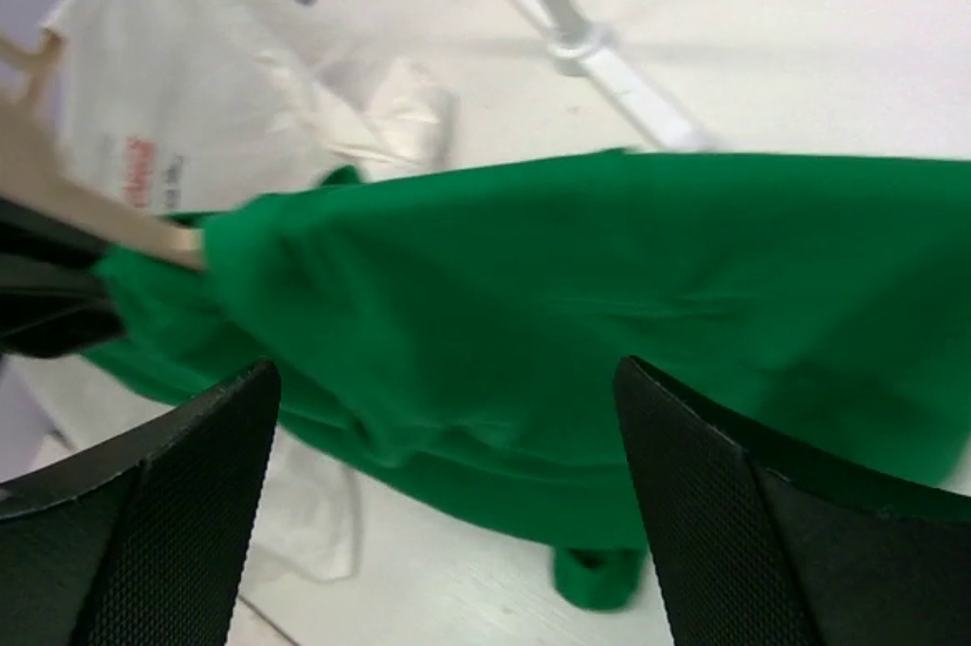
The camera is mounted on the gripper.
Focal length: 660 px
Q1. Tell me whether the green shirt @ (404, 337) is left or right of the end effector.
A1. left

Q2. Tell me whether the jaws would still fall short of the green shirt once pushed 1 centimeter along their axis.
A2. yep

